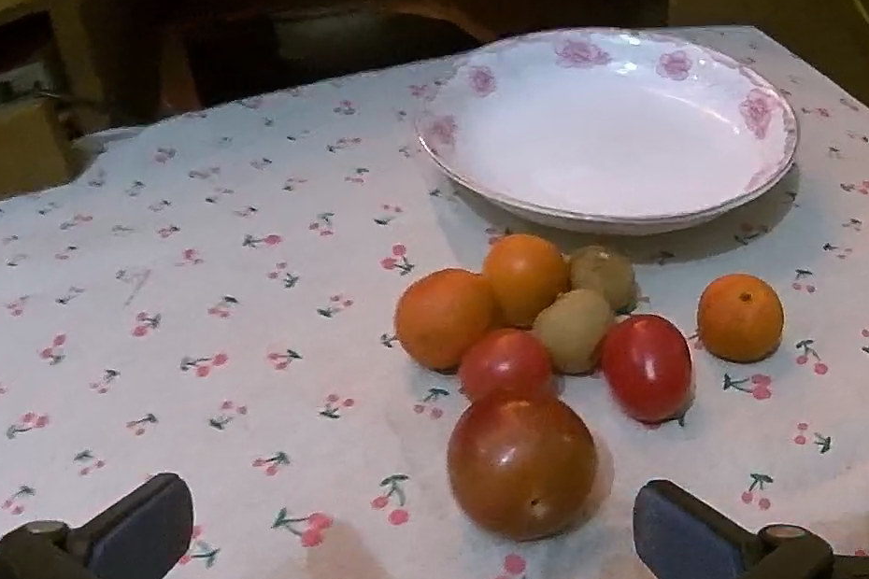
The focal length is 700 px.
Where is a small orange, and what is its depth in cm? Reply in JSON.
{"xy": [741, 317], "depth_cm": 21.8}
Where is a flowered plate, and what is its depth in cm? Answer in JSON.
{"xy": [601, 131], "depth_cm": 33.8}
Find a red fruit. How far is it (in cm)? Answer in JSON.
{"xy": [648, 359], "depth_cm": 21.0}
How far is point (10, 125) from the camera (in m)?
0.362
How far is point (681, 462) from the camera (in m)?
0.205
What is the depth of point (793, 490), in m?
0.189
